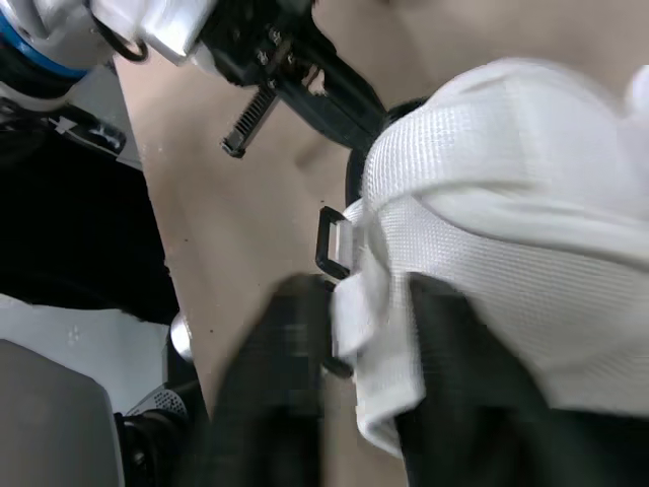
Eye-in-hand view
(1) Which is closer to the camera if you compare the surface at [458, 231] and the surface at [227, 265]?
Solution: surface at [458, 231]
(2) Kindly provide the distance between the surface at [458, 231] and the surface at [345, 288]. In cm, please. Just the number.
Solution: 3.4
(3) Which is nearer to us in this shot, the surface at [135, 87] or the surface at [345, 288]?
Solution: surface at [345, 288]
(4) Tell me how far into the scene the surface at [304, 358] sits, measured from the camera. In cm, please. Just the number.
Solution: 6.5
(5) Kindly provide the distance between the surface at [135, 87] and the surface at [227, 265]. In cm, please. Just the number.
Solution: 22.2
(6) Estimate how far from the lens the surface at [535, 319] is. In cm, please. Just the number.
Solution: 9.1
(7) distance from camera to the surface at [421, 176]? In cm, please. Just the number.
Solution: 10.8
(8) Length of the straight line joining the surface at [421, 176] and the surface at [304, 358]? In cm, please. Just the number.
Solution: 6.4
